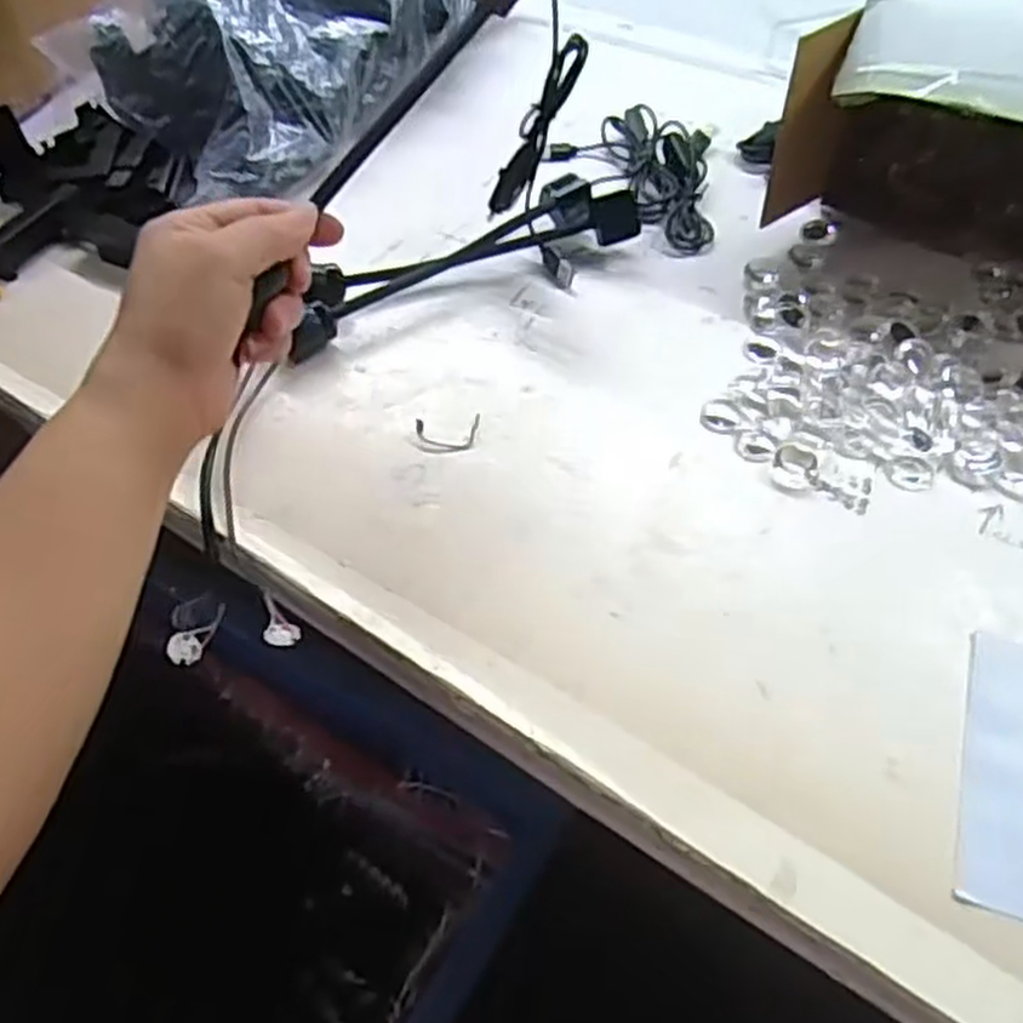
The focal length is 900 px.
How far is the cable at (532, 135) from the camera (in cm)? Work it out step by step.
Endpoints: (578, 34), (499, 214)
Real size ≈ 11.3 cm
Size in the image = sqrt((578 - 499)^2 + (214 - 34)^2) = 197 px
Distance = focal length * real size / size in the image = 900 * 11.3 / 197 = 51.6 cm
